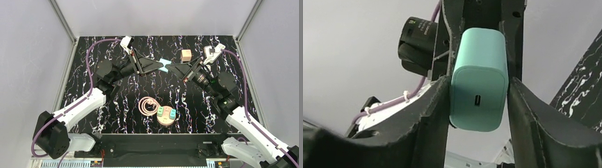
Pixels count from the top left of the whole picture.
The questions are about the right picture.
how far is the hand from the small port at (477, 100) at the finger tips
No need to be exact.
14 millimetres
